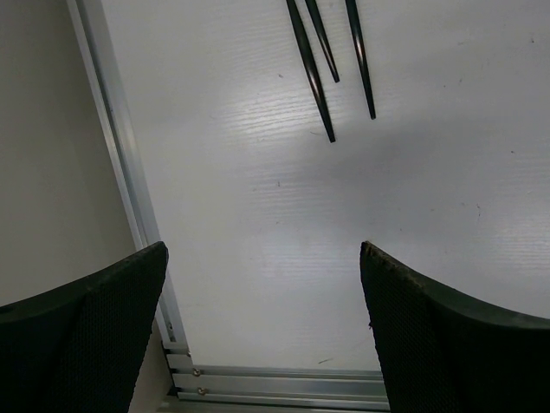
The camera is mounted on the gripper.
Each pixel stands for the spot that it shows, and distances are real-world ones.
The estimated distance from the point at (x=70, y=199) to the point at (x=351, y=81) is 0.281 metres.
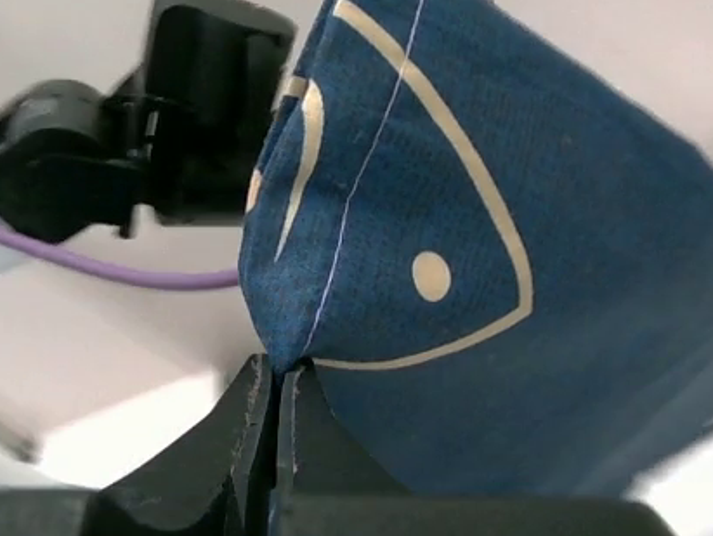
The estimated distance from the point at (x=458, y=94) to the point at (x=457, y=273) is 0.039 metres.
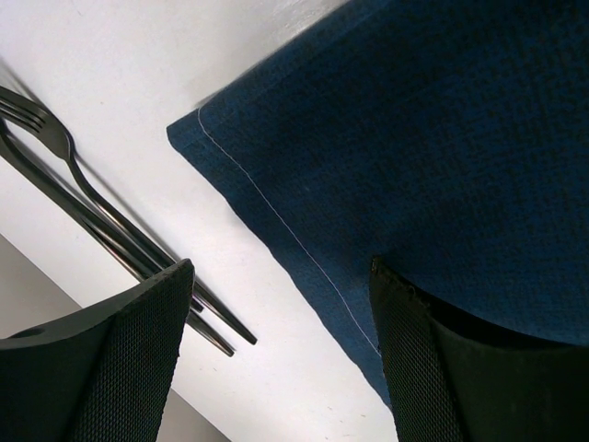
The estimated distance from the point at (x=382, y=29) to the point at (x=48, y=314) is 0.452 metres.
